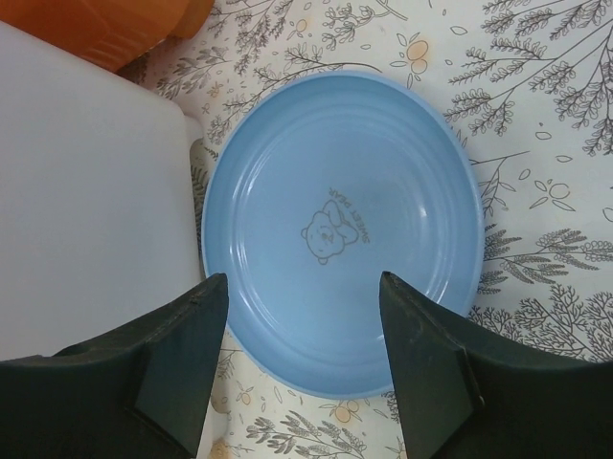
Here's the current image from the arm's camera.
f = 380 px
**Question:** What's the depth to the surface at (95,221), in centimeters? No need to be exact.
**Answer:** 22 centimeters

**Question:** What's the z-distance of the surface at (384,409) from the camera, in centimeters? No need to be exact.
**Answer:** 24 centimeters

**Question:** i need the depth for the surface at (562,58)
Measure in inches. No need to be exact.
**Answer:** 7 inches

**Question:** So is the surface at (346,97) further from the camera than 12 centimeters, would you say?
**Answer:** yes

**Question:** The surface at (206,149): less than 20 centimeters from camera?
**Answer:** no

